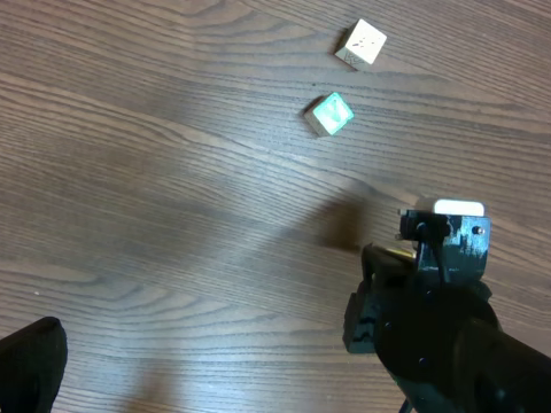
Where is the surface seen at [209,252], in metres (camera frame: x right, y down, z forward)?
(-0.066, 0.046, 0.370)

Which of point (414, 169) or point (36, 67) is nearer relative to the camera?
point (36, 67)

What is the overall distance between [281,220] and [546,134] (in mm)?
313

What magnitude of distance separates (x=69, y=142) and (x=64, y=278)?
12.9 centimetres

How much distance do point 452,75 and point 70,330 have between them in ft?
1.527

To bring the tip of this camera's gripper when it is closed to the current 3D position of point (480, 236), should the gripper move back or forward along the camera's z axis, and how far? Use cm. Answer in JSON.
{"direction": "forward", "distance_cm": 17.0}

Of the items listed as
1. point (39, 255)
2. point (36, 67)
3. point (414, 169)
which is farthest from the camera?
point (414, 169)

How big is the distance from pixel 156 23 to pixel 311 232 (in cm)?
24.8

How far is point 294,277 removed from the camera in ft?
1.284

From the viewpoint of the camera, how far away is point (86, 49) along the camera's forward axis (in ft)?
1.061

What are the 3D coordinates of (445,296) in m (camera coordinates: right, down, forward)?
(0.109, 0.058, 0.244)

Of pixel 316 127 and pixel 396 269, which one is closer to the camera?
pixel 396 269

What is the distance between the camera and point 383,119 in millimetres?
387

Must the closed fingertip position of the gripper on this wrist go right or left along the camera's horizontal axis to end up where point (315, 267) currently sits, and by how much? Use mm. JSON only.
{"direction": "right", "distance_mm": 47}

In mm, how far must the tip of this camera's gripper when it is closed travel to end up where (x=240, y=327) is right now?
308

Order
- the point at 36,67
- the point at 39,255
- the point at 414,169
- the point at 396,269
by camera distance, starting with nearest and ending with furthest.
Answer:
1. the point at 396,269
2. the point at 36,67
3. the point at 39,255
4. the point at 414,169

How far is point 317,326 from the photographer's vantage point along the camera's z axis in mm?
404

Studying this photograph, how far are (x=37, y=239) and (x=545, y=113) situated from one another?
0.544 meters

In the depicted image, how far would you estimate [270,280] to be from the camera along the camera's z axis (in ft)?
1.269

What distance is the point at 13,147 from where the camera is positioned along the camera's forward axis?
321mm

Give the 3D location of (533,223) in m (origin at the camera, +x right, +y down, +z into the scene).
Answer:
(0.294, 0.019, 0.440)

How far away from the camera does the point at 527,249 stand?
17.45 inches

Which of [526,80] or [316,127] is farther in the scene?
[526,80]

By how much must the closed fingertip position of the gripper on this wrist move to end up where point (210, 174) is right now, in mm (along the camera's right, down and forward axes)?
(-57, -64, 265)

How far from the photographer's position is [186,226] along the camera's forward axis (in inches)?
14.26

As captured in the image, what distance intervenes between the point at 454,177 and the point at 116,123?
0.350m

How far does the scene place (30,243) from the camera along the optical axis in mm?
335
